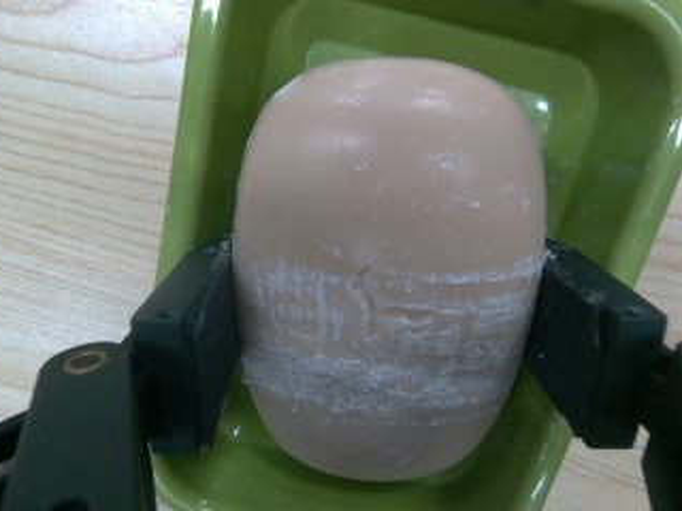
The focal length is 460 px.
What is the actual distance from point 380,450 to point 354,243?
39mm

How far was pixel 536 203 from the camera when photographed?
0.078 metres

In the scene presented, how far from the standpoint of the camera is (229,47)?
0.276 feet

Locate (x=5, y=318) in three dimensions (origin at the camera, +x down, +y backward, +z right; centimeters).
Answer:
(1.8, -13.7, -9.9)

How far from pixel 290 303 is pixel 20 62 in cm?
10.2

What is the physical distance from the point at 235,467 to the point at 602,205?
10.7 cm

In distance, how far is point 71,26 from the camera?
0.115 m

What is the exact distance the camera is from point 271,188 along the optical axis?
0.073 meters

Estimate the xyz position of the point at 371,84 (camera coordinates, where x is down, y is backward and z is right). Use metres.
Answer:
(-0.026, -0.070, 0.005)

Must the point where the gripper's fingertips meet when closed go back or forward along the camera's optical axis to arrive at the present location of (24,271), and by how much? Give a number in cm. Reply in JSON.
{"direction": "forward", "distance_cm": 2.1}

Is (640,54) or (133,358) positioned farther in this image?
(640,54)

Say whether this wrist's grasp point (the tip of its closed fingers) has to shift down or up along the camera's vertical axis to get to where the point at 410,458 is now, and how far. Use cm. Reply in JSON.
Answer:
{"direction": "down", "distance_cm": 3.1}

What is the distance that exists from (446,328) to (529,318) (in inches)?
0.75

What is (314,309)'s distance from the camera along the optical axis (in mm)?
77

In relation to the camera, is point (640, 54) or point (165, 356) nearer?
point (165, 356)

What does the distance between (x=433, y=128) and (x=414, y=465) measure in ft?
0.198

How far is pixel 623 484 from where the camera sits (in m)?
0.139

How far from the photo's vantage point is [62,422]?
0.185 ft

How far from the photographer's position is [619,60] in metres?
0.095

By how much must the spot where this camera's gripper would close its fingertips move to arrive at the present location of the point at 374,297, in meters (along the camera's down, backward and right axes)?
(0.000, 0.037, -0.006)

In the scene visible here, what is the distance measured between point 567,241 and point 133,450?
10.2 centimetres

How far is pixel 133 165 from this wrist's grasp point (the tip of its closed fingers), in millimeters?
73

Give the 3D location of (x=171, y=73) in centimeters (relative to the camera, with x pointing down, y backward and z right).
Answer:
(-4.5, -11.6, -4.2)

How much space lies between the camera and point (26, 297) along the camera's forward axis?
0.135 m
